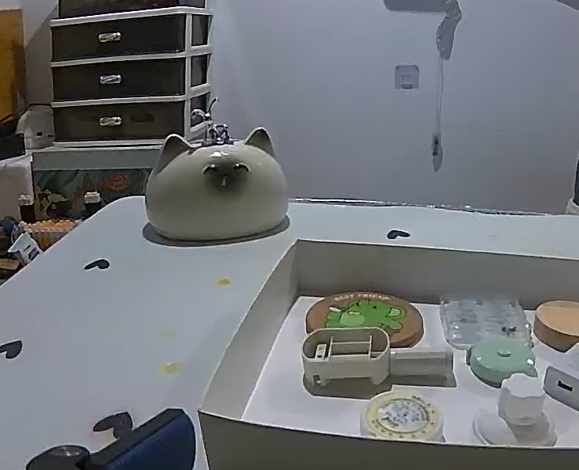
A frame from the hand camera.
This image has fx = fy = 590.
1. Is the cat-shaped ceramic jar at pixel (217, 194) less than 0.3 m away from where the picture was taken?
no
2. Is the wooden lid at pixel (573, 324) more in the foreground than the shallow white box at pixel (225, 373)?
no
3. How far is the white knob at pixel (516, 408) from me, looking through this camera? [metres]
0.34
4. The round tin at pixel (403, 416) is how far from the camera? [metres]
0.35
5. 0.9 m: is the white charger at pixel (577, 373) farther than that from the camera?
no
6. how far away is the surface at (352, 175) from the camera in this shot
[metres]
1.44
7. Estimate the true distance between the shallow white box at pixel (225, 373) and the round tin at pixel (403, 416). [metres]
0.12
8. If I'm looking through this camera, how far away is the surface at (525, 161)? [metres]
1.34
